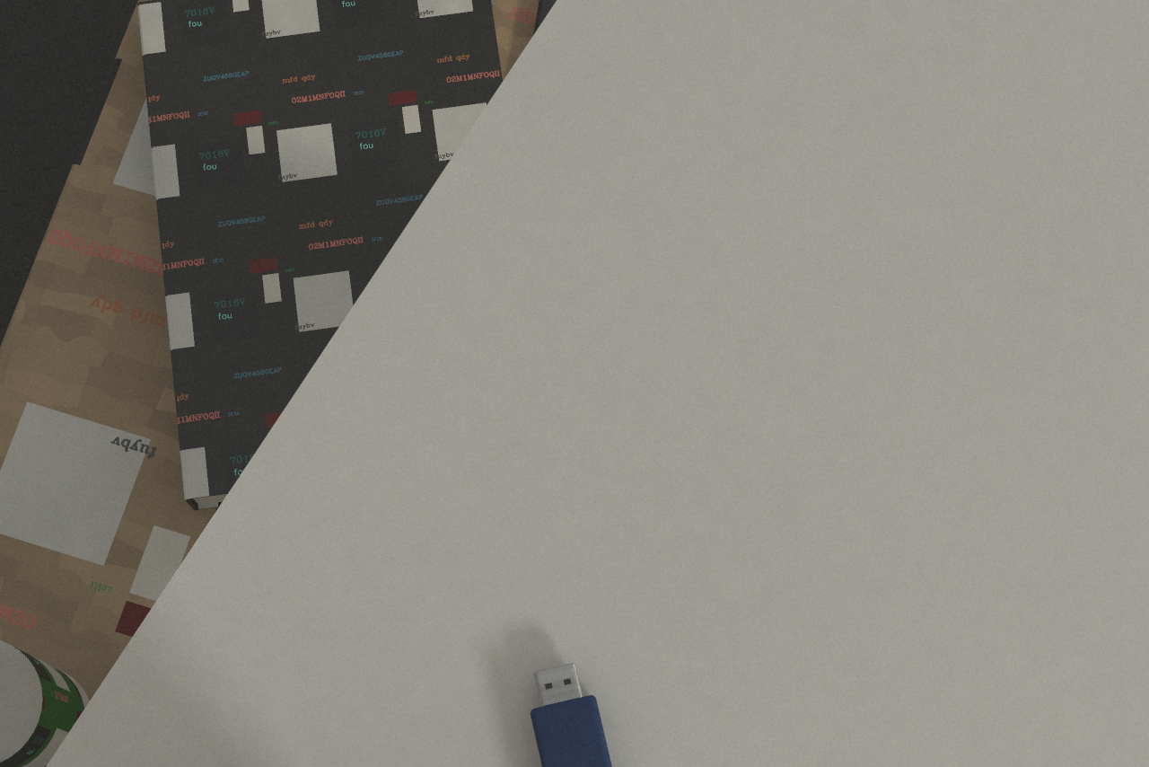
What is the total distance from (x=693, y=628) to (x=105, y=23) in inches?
53.66

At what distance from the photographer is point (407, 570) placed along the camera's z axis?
1.279 feet

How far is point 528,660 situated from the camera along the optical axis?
385 mm

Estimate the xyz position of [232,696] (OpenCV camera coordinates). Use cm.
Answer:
(-6.6, 6.0, 38.3)

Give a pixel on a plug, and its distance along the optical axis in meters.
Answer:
(567, 721), 0.375 meters

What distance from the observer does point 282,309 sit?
0.889m

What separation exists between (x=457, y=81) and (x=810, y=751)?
23.04 inches

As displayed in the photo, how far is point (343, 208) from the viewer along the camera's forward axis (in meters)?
0.901

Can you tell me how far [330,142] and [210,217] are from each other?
2.55 inches

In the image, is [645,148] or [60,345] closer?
[645,148]

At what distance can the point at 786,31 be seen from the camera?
420 millimetres

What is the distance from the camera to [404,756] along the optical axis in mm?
380

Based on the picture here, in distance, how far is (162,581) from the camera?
2.889ft

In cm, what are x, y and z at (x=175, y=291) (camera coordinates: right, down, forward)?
(-17.9, -4.1, 89.1)

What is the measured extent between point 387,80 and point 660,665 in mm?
577

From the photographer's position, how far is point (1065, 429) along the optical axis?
398mm

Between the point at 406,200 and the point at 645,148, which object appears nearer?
the point at 645,148

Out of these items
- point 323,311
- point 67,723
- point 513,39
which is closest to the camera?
point 67,723
